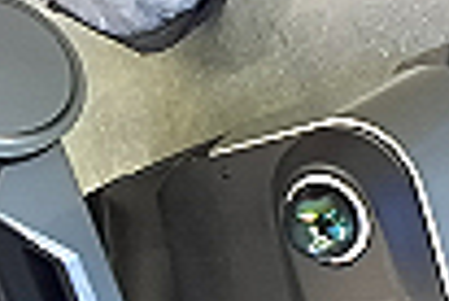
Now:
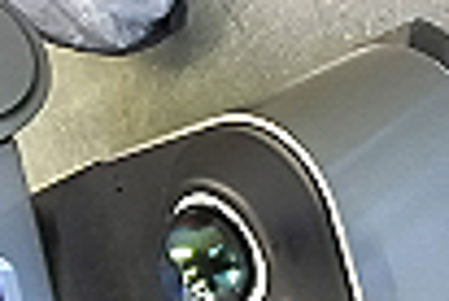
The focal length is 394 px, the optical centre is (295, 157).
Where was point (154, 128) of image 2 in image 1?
[198, 131]
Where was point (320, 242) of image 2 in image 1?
[408, 208]
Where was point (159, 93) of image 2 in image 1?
[202, 99]
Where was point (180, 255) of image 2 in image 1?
[307, 218]
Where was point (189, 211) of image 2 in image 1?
[307, 189]
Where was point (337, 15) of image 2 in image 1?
[375, 34]
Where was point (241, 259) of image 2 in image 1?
[349, 220]
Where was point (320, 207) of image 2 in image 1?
[410, 183]
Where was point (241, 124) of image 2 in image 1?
[348, 126]
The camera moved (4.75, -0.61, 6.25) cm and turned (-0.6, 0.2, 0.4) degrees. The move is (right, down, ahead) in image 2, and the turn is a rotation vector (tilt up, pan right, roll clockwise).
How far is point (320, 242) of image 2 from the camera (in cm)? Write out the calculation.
Same point in image 1: (408, 208)
Lens distortion: small
With the camera's turn undone = (408, 208) rotated by (0.6, -0.2, -0.4) degrees = (407, 203)
Shift in x = 407 - 320 = 87 px
Pixels from centre = 407 - 295 = 112 px
Depth = (focal length * move right - pixels from centre * move ahead) / shift = (394 * 4.75 - 112 * 6.25) / 87 = (1871.5 - 700) / 87 = 1171.5 / 87 = 13.5 cm
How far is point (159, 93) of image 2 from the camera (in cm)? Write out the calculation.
Same point in image 1: (202, 99)
Lens distortion: small
With the camera's turn undone = (202, 99) rotated by (0.6, -0.2, -0.4) degrees = (200, 95)
Shift in x = 200 - 159 = 41 px
Pixels from centre = 200 - 295 = -95 px
Depth = (focal length * move right - pixels from centre * move ahead) / shift = (394 * 4.75 - (-95) * 6.25) / 41 = (1871.5 - (-593.75)) / 41 = 2465.25 / 41 = 60.1 cm
